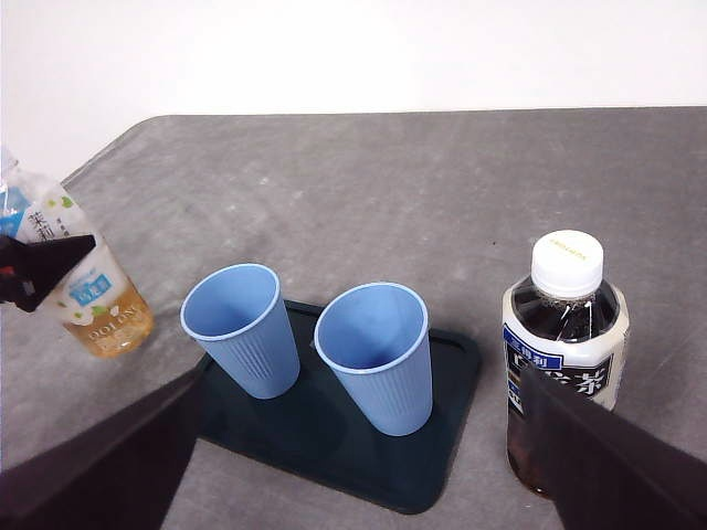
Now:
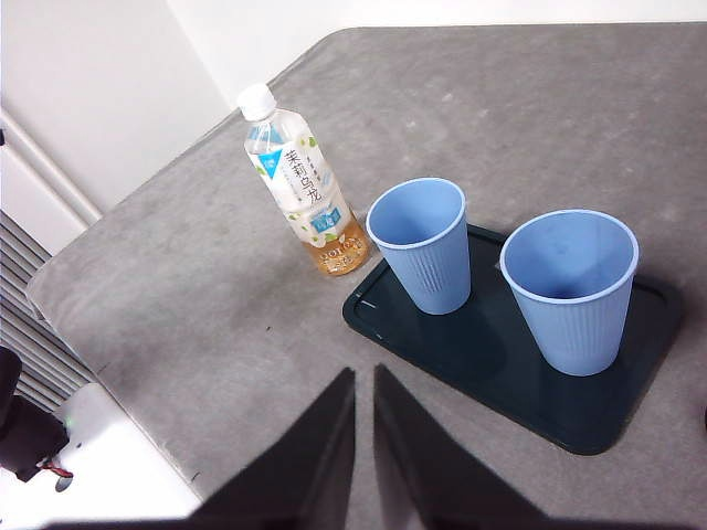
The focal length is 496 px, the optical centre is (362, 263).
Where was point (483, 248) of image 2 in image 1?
[308, 324]
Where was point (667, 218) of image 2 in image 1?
[458, 277]
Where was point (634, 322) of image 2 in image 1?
[443, 375]
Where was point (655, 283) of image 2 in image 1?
[456, 336]
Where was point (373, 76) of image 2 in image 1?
[189, 163]
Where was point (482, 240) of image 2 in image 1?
[307, 315]
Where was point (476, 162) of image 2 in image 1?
[296, 241]
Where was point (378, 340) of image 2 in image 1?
[208, 438]
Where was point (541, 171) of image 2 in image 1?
[354, 245]
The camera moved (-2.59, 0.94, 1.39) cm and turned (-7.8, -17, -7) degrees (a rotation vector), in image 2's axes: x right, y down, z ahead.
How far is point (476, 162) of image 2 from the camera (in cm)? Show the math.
Match in image 1: (296, 241)
Lens distortion: small
Corrected for the turn = (296, 241) rotated by (7.8, 17, 7) degrees = (452, 173)
Disparity in x = 452 - 476 = -24 px
Pixels from centre = 452 - 362 = 90 px
Depth = (focal length × move right - pixels from centre × move ahead) / disparity = (496 × (-2.59) - 90 × 1.39) / (-24) = (-1284.64 - 125.1) / (-24) = -1409.74 / (-24) = 58.7 cm
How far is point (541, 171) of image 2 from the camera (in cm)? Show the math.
Match in image 1: (354, 245)
Lens distortion: small
Corrected for the turn = (354, 245) rotated by (7.8, 17, 7) degrees = (513, 183)
Disparity in x = 513 - 541 = -28 px
Pixels from centre = 513 - 362 = 151 px
Depth = (focal length × move right - pixels from centre × move ahead) / disparity = (496 × (-2.59) - 151 × 1.39) / (-28) = (-1284.64 - 209.89) / (-28) = -1494.53 / (-28) = 53.4 cm
